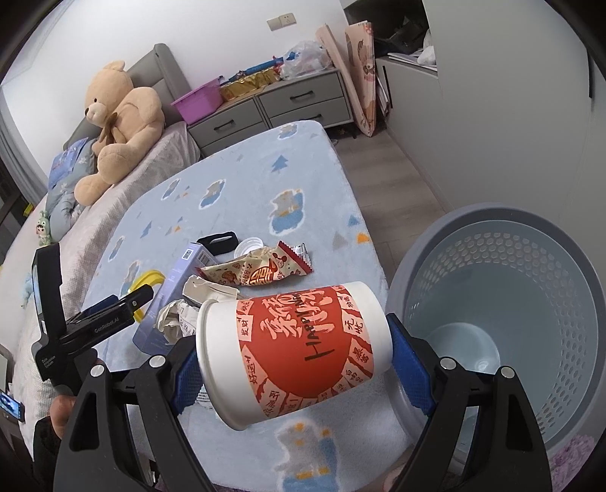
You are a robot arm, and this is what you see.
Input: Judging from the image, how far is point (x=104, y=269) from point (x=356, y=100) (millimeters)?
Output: Approx. 1346mm
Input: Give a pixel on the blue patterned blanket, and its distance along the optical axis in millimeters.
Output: (x=242, y=197), 380mm
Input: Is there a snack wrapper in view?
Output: Yes
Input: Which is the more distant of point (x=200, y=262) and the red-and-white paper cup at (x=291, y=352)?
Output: Point (x=200, y=262)
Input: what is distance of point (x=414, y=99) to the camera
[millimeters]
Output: Approx. 677mm
